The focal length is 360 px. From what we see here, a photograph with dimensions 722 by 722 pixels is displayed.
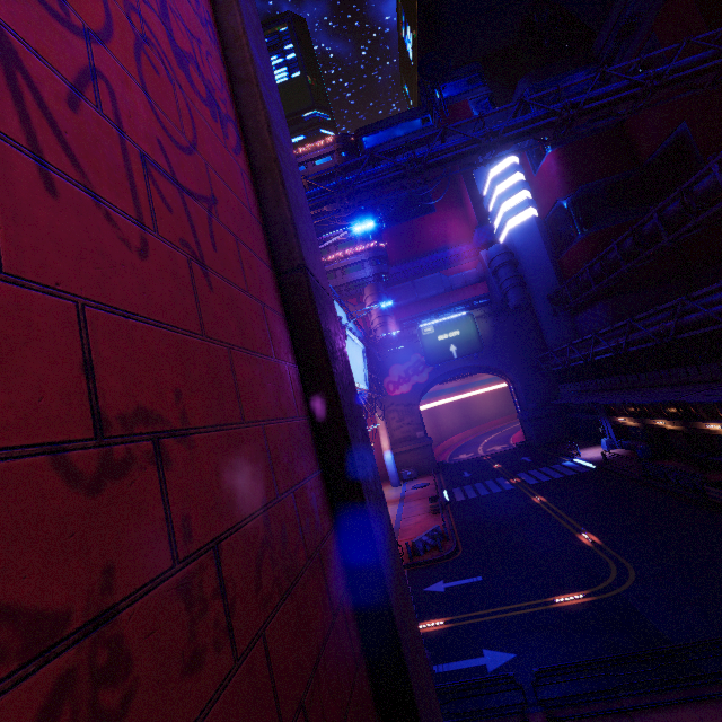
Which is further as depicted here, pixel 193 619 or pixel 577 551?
pixel 577 551

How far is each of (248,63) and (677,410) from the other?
1242 inches

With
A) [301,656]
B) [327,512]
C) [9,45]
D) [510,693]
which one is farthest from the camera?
[510,693]

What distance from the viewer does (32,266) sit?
1120 millimetres

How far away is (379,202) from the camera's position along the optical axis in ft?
206

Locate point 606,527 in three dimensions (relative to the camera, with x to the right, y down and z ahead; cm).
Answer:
(1321, 896, 1944)

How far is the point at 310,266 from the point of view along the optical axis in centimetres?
393

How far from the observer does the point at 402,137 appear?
6388 centimetres

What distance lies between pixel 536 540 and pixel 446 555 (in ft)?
16.6

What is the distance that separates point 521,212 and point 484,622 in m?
46.2

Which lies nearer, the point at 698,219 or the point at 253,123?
the point at 253,123

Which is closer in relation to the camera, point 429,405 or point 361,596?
point 361,596

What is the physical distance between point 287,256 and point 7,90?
252cm

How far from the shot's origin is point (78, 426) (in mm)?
1121

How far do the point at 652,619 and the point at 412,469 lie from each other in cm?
3275

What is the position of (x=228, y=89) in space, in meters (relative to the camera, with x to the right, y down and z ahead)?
(-1.43, -2.92, 3.89)

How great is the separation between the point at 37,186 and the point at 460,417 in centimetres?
7597

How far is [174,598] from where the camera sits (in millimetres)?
1295

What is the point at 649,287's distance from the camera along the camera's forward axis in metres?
35.1

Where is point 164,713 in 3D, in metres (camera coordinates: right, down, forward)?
(-0.62, 1.11, 1.13)

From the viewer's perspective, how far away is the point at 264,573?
1917 millimetres

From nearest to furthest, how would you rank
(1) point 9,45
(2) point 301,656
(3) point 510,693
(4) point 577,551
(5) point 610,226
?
(1) point 9,45
(2) point 301,656
(3) point 510,693
(4) point 577,551
(5) point 610,226

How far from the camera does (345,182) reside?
24516 millimetres
